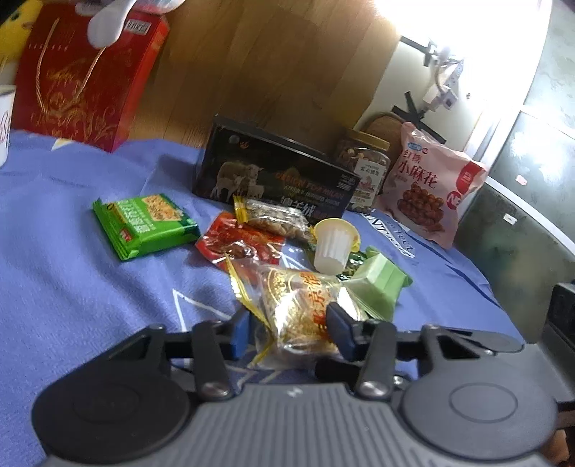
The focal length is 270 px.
Comparing the point at 185,97 with the blue cloth located at 72,251, the object at greater depth is the point at 185,97.
As for the pink bag located at 431,187 and the golden grain cake located at 302,305, the farther away is the pink bag.
Checking the point at 101,270 against the point at 254,29, the farther from the camera turns out to be the point at 254,29.
